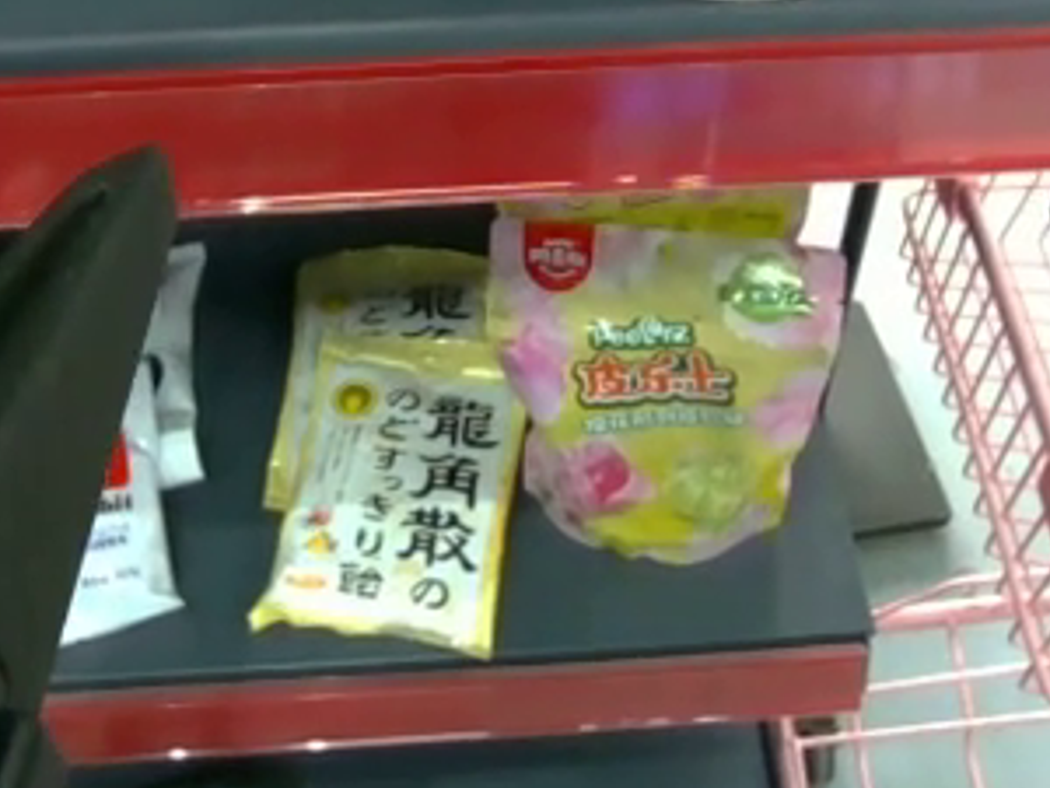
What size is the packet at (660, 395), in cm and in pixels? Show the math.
Actual size ≈ 15.6 cm
Opposite edges: (512, 382), (815, 409)
Size in the image = √((815 - 512)² + (409 - 382)²) = 304 px
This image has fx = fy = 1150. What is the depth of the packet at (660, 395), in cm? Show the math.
Depth = focal length × actual size / size in the image = 1150 × 15.6 / 304 = 59.0 cm
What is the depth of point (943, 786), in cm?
98.9
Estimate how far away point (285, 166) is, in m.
0.303
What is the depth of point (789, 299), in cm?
55.4
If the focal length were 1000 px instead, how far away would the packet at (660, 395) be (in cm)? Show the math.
Depth = focal length × actual size / size in the image = 1000 × 15.6 / 304 = 51.3 cm
